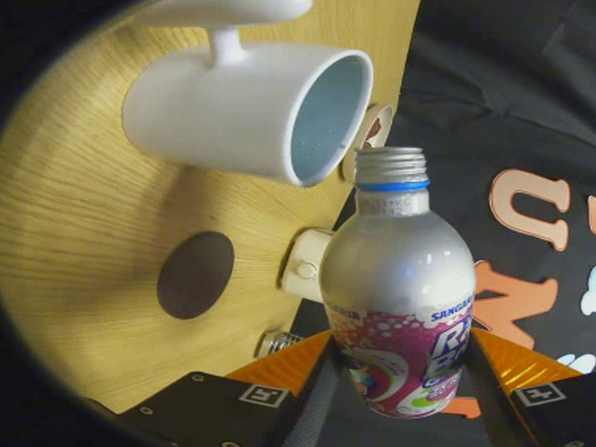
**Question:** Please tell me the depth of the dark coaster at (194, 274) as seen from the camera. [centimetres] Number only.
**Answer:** 26.0

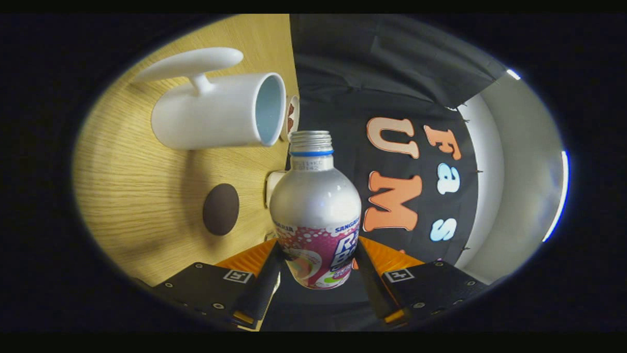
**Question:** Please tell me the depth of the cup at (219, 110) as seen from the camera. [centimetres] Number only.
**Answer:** 10.5

